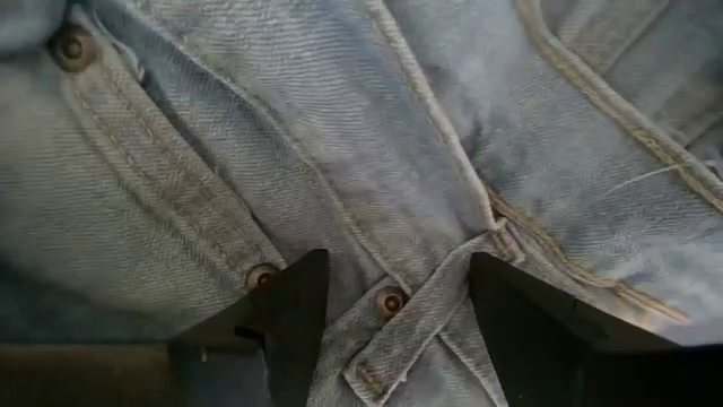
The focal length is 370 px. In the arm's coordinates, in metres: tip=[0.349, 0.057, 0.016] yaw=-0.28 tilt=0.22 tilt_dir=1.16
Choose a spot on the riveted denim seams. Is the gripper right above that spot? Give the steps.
Riveted denim seams: pixel (390, 299)
Where the gripper would land: (398, 267)
Offset right in the image: about -0.003 m
Offset up in the image: about -0.009 m
Image right, in the arm's axes = (cos(yaw), sin(yaw)) = (cos(-0.28), sin(-0.28)) = (0.961, -0.276)
Image up, in the arm's axes = (-sin(yaw), cos(yaw)) = (0.276, 0.961)
Move = offset right * image right + offset up * image up = -0.003 * (0.961, -0.276) + (-0.009) * (0.276, 0.961) = (-0.005, -0.008) m
New position = tip + move = (0.349, 0.057) + (-0.005, -0.008) = (0.344, 0.049) m
Length of the move = sqrt((-0.005)^2 + (-0.008)^2) = 0.009 m
Lined up (within 0.02 m)? 0.009 < 0.02, so yes
